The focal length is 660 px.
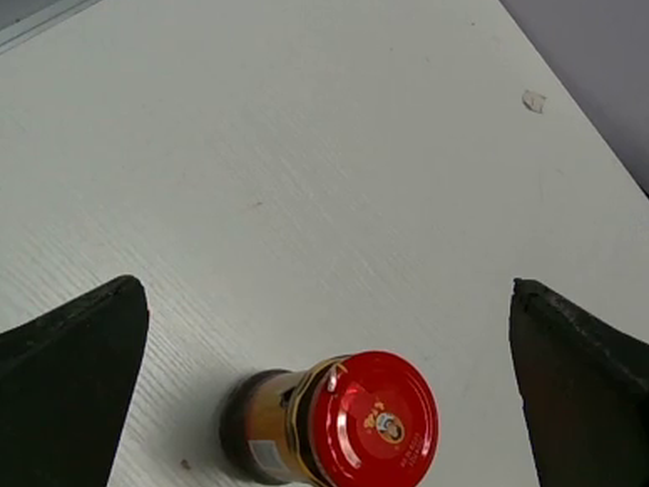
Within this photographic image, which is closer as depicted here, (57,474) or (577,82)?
(57,474)

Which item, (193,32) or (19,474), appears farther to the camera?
(193,32)

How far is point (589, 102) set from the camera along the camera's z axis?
649 millimetres

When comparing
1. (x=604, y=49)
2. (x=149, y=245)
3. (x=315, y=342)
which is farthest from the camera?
(x=604, y=49)

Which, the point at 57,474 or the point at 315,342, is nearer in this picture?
the point at 57,474

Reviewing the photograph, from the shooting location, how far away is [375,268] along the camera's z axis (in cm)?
47.7

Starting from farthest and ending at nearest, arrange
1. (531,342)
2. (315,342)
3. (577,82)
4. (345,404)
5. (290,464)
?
1. (577,82)
2. (315,342)
3. (290,464)
4. (345,404)
5. (531,342)

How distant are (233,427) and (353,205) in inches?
7.21

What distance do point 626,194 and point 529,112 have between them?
0.14 metres

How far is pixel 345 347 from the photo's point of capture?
0.45 m

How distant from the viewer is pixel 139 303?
14.9 cm

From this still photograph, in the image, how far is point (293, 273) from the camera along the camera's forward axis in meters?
0.45

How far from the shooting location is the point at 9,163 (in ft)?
1.24

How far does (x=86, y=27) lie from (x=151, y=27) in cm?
4.2

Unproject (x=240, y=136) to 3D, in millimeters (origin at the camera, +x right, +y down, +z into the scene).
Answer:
(-58, -74, 452)

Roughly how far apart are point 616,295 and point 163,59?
17.38 inches

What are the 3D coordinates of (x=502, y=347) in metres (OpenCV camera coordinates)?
(0.141, 0.081, 0.516)

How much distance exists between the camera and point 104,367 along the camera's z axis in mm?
127

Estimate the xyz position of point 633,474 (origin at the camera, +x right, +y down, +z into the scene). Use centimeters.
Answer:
(4.0, 3.0, 8.4)

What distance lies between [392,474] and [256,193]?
0.22 metres

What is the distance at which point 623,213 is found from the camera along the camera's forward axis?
0.63m

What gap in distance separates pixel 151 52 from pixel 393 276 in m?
0.23

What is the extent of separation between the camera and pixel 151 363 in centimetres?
38.9
